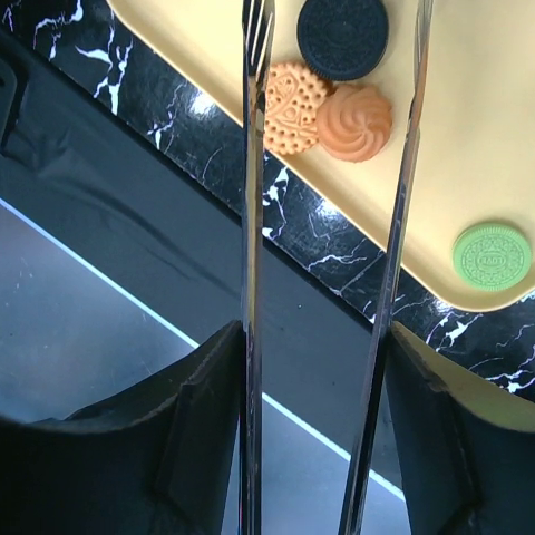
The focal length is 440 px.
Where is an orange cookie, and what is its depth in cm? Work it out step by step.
Pixel: (295, 89)
Opposite edges: (294, 152), (298, 63)
Size in the image = sqrt((298 - 294)**2 + (152 - 63)**2) = 89 px
Physical size ~ 4.6 cm
Depth = focal length * physical size / size in the image = 440 * 4.6 / 89 = 22.7 cm
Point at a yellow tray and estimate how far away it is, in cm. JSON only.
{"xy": [516, 66], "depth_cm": 21.3}
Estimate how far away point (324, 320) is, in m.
0.327
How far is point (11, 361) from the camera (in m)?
0.454
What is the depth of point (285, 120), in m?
0.239
